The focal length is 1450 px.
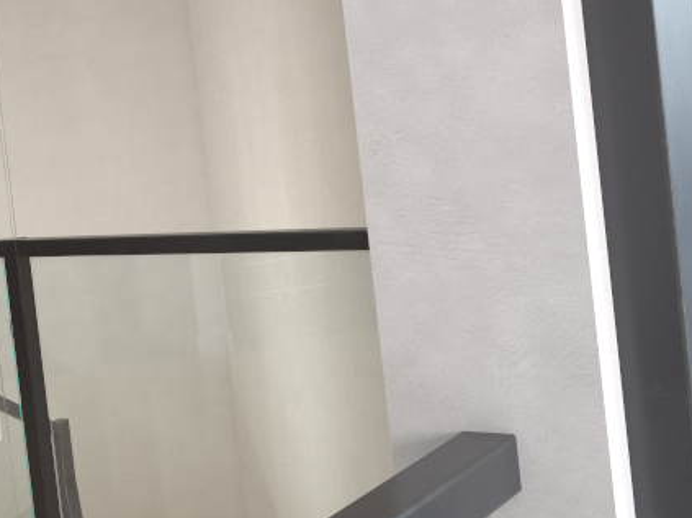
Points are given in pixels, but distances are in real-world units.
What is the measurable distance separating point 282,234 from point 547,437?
2.40 m

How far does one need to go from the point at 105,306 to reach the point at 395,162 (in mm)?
2789

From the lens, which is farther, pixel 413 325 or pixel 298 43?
pixel 298 43

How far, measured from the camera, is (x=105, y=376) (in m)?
4.02

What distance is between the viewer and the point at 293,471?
148 inches

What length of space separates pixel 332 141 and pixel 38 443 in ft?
5.30

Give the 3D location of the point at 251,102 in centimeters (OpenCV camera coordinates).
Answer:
(-42, -69, 639)

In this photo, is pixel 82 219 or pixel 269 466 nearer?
pixel 269 466

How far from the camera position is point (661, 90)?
1.21m

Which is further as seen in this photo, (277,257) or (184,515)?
(184,515)

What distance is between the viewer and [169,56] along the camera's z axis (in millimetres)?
7618

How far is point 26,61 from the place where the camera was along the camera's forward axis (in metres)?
7.41

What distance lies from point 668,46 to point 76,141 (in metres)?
6.54

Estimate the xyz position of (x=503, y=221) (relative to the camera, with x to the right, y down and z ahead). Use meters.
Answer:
(0.13, -0.03, 1.25)

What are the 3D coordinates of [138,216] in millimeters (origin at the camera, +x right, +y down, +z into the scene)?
(-1103, -222, 7672)

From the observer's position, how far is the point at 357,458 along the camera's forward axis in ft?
12.0

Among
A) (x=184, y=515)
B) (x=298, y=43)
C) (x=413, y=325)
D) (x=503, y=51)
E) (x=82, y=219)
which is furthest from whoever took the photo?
(x=82, y=219)

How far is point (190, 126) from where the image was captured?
7.69 m

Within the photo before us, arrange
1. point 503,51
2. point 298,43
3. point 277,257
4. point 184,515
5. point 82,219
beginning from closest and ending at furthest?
point 503,51 < point 277,257 < point 184,515 < point 298,43 < point 82,219

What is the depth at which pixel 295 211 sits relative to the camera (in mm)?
5868

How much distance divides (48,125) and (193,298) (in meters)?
3.92

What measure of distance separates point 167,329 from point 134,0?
4.02 m

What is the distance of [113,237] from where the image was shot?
3891 millimetres
